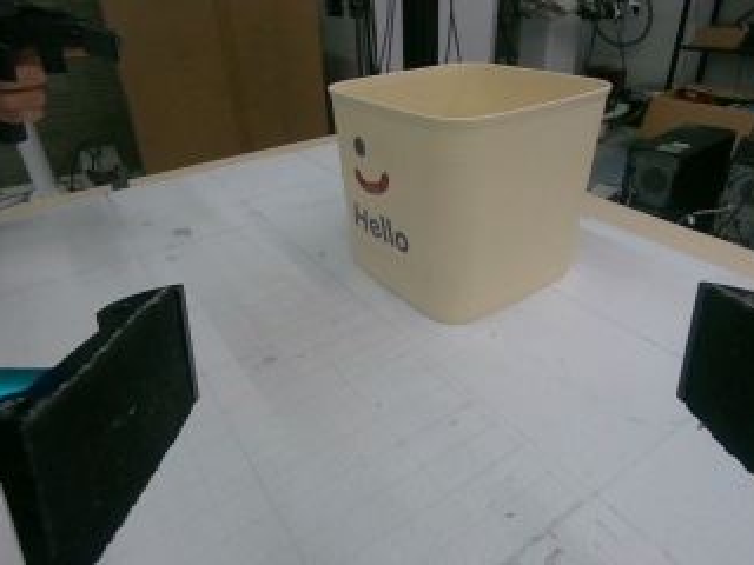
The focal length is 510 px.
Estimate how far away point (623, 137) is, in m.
2.636
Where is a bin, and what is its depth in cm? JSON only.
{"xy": [472, 177], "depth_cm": 30.1}
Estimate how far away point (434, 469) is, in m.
0.250
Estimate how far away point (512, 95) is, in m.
0.416
